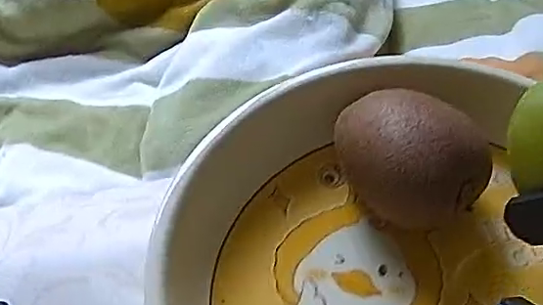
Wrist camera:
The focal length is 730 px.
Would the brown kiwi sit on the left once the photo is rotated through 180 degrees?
yes
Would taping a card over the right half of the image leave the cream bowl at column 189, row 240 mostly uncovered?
yes
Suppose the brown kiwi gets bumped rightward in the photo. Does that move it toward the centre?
no
